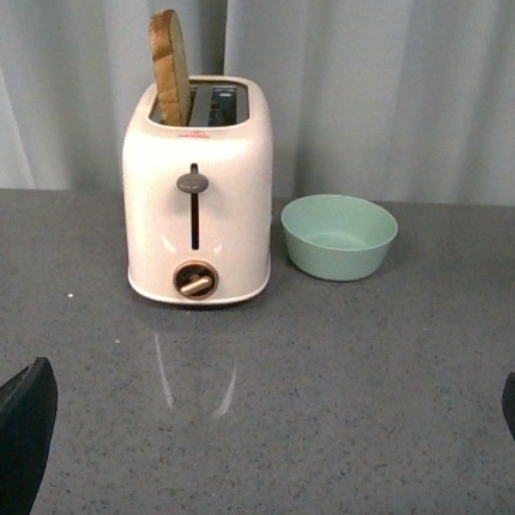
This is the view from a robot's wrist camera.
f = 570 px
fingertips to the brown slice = 430mm
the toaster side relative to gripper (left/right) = Left
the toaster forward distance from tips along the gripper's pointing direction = 329mm
